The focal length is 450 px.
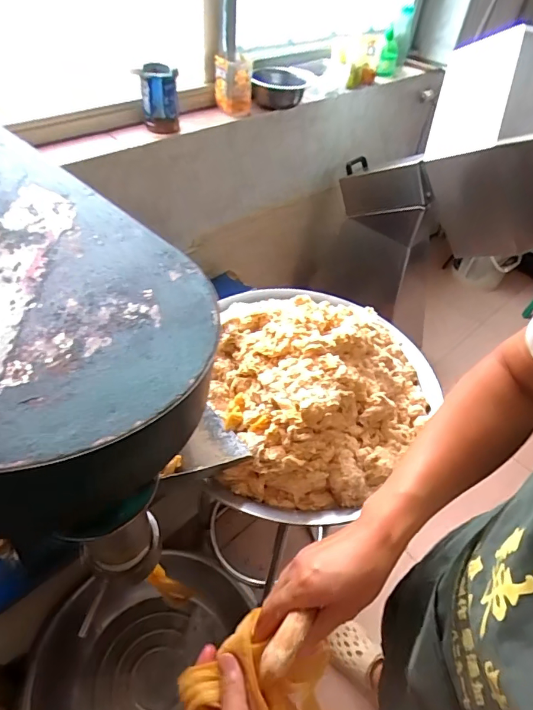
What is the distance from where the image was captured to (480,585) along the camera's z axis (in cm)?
36.5

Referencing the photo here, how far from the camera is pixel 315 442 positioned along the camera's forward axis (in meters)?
0.579

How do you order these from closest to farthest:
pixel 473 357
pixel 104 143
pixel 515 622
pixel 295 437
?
pixel 515 622, pixel 295 437, pixel 104 143, pixel 473 357

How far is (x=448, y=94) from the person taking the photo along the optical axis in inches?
41.25

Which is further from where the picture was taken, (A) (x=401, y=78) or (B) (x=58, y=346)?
(A) (x=401, y=78)

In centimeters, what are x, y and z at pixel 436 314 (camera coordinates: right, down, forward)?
(82.1, -19.6, 215.1)

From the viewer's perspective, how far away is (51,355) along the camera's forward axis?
12.53 inches

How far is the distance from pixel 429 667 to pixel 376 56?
1.611 meters

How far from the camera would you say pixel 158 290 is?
0.388 meters

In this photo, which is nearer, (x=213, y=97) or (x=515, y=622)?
(x=515, y=622)

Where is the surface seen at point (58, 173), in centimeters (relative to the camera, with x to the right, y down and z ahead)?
(-23.1, -20.1, 49.5)

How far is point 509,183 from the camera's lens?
0.969 meters

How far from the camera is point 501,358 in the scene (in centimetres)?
44.4

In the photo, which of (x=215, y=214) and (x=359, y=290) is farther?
(x=359, y=290)

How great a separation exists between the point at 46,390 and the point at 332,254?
4.993 feet

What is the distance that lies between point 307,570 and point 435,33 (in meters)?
1.842

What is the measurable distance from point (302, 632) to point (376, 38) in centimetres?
164.2

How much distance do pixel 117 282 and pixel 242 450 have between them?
296 millimetres

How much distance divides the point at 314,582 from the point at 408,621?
0.930 feet

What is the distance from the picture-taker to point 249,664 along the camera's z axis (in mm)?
399

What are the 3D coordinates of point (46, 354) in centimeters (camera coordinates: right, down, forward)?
(-15.7, 0.0, 31.8)

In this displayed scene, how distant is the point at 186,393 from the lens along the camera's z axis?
0.310m

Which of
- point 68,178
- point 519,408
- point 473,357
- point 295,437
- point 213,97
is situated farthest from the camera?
point 473,357
